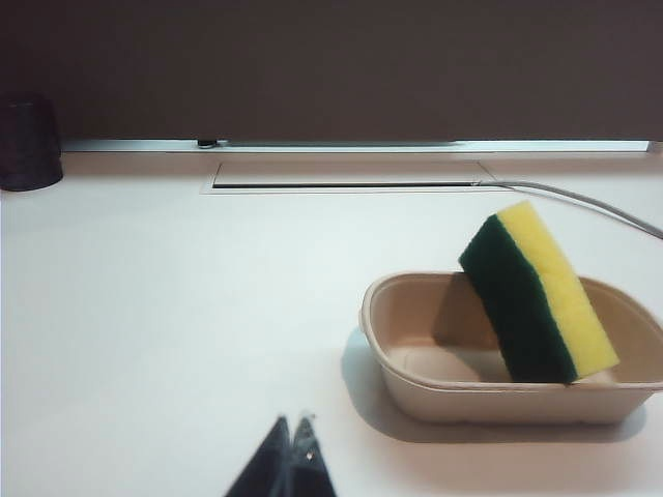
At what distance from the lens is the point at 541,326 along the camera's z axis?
0.858ft

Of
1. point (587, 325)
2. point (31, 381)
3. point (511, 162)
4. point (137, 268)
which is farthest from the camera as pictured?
point (511, 162)

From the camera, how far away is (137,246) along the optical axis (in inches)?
17.87

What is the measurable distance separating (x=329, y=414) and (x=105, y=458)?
4.95 inches

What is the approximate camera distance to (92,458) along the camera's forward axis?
257mm

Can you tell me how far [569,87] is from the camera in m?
0.66

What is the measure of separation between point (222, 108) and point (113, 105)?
0.475 ft

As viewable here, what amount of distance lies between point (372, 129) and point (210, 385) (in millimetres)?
475

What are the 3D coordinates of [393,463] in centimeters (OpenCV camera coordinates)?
(2.9, 11.7, 25.9)

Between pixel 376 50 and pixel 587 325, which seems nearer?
pixel 587 325

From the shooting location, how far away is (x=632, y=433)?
0.28 m

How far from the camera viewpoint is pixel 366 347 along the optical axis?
1.116 feet

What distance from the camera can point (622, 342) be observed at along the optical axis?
0.32m

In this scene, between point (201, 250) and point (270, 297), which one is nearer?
point (270, 297)

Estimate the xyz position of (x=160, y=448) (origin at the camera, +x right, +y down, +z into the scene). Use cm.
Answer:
(-10.0, 11.1, 26.3)

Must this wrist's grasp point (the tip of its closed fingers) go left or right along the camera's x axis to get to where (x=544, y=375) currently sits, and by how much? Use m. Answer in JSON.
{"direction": "right", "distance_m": 0.123}

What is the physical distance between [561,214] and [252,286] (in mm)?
364

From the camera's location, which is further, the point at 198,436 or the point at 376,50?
the point at 376,50

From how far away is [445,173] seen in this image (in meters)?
0.65

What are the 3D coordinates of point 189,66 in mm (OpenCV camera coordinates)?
(-199, -240, 620)

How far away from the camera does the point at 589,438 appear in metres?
0.28

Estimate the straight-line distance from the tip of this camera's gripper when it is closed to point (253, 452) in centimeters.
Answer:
18.7

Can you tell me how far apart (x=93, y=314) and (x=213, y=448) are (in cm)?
16.7

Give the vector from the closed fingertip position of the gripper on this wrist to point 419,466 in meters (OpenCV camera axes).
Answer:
(0.052, 0.081, 0.163)

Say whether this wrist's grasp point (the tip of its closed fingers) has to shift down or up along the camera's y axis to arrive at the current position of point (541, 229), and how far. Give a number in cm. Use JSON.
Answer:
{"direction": "up", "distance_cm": 5.0}

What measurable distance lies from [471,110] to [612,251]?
0.29 metres

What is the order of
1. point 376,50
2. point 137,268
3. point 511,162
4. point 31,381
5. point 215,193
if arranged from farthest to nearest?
point 511,162 > point 376,50 > point 215,193 > point 137,268 > point 31,381
